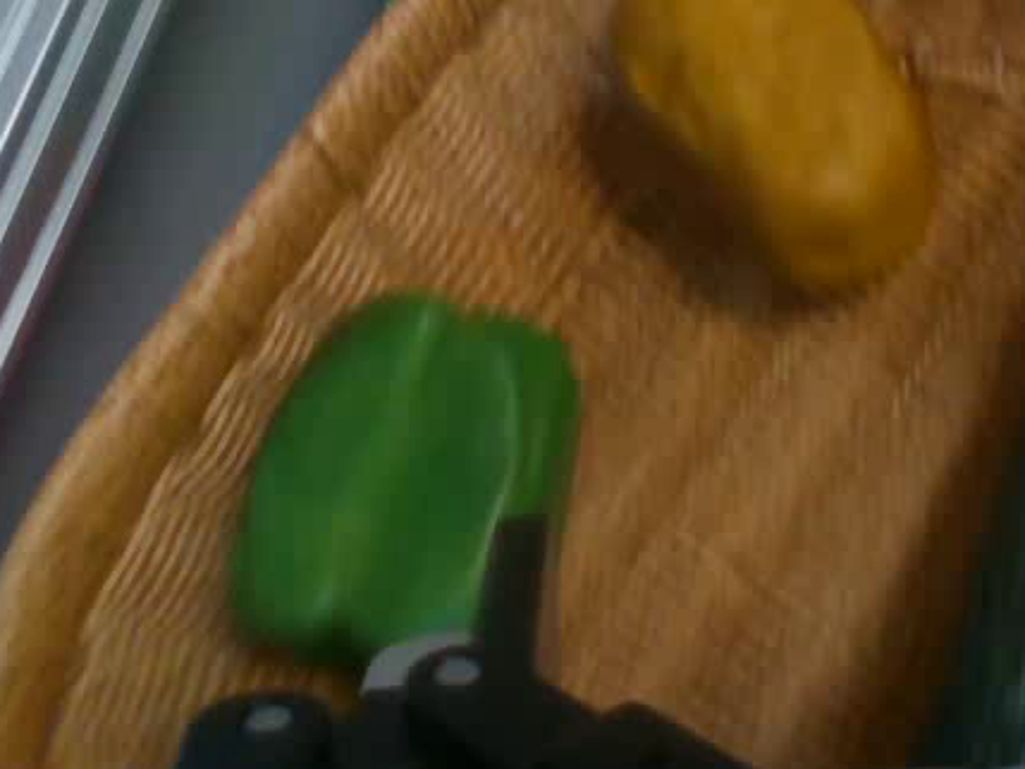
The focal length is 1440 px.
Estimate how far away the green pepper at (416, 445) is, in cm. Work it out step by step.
Physical size: about 7.8 cm
Edge pixels: (361, 662), (453, 305)
Size in the image = sqrt((453 - 361)^2 + (662 - 305)^2) = 369 px
Depth = focal length * physical size / size in the image = 1440 * 7.8 / 369 = 30.4 cm
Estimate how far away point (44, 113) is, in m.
0.397
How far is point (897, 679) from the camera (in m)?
0.318
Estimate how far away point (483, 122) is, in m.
0.352
